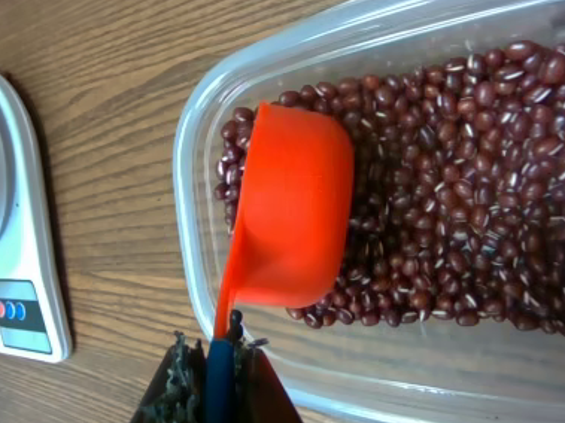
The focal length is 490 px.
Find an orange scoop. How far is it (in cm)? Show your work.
Position in the image: (289, 228)
Edges: (275, 304), (312, 113)
Apparent size = √((312 − 275)² + (304 − 113)²) = 195 px
Actual size ≈ 5.8 cm
Depth = focal length × actual size / apparent size = 490 × 5.8 / 195 = 14.6 cm
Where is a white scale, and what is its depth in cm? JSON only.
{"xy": [2, 301], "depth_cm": 35.8}
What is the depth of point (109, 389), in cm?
32.4
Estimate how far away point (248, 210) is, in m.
0.132
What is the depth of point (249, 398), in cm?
7.1
